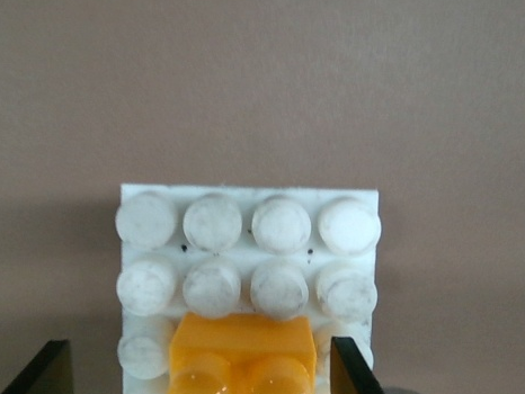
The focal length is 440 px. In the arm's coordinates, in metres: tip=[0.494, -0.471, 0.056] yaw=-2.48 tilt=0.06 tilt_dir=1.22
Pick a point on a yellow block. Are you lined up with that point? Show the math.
Yellow block: pixel (241, 363)
Going straight down, the gripper lands at: (213, 302)
Offset right in the image ≈ 0.015 m
Offset up in the image ≈ -0.014 m
Image right, in the arm's axes = (cos(yaw), sin(yaw)) = (cos(-2.48), sin(-2.48)) = (-0.789, -0.614)
Image up, in the arm's axes = (-sin(yaw), cos(yaw)) = (0.614, -0.789)
Move = offset right × image right + offset up × image up = 0.015 × (-0.789, -0.614) + (-0.014) × (0.614, -0.789) = (-0.020, 0.002) m
Target = tip + move = (0.494, -0.471) + (-0.020, 0.002) = (0.474, -0.469) m
Length of the move = √((-0.020)² + 0.002²) = 0.02010 m
Lined up (within 0.02 m)? 0.02010 ≥ 0.02, so no
